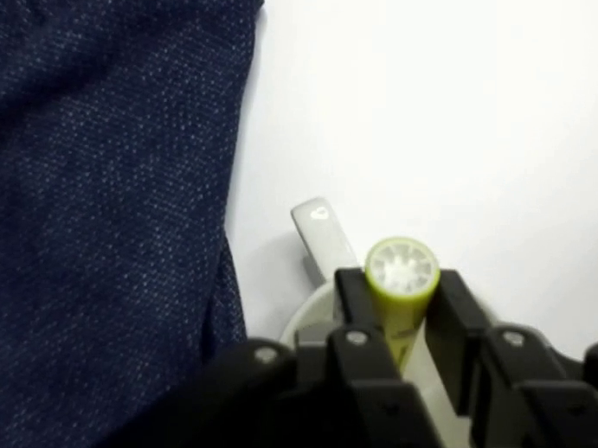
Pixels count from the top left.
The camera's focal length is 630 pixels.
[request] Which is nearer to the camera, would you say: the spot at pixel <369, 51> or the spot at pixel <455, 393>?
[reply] The spot at pixel <455, 393>.
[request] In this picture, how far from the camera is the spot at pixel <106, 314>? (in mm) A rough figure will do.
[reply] ~281 millimetres.
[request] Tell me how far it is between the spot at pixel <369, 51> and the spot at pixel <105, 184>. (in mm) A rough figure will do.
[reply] ~145 millimetres.
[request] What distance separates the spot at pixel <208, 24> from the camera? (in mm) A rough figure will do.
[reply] ~298 millimetres.
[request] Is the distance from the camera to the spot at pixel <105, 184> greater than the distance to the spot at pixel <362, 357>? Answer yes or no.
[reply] Yes.
